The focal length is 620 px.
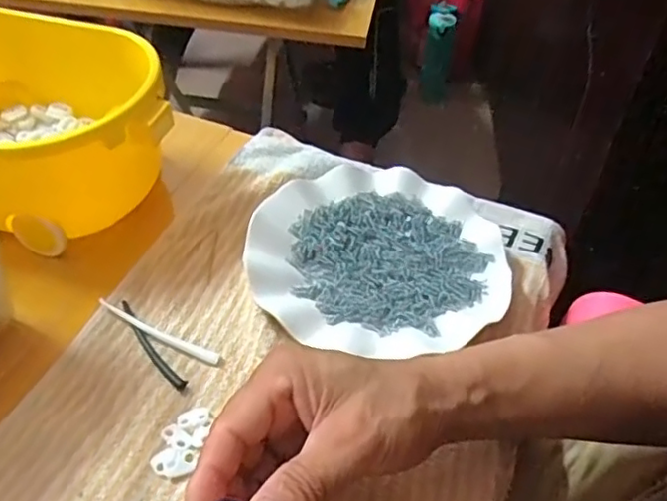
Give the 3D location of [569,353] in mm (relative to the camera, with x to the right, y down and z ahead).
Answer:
(128, 56, 338)

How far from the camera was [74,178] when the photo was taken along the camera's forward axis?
417mm

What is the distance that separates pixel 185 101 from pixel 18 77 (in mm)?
810

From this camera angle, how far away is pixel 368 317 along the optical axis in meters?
0.417

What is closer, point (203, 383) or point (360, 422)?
point (360, 422)

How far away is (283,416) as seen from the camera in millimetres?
289

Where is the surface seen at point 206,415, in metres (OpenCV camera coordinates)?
(-0.075, 0.097, 0.368)

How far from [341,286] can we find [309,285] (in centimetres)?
2.3

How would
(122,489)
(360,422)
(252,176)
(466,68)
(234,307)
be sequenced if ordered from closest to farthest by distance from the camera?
(360,422) → (122,489) → (234,307) → (252,176) → (466,68)

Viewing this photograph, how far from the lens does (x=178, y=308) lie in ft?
1.395

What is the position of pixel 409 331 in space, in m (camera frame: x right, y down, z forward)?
(0.050, 0.053, 0.407)

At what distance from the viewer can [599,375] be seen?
33.8 cm

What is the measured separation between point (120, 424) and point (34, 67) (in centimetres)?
33.0

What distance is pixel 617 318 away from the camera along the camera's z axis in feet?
1.180

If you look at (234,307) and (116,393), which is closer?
(116,393)

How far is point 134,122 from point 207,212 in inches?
3.96

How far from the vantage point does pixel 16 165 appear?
0.390m

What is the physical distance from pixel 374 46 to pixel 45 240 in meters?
0.961

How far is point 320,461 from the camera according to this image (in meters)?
0.269

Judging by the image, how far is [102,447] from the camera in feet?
1.168

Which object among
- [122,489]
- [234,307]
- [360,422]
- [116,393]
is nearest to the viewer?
[360,422]

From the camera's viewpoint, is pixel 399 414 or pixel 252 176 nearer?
pixel 399 414

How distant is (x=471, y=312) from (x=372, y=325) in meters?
0.067
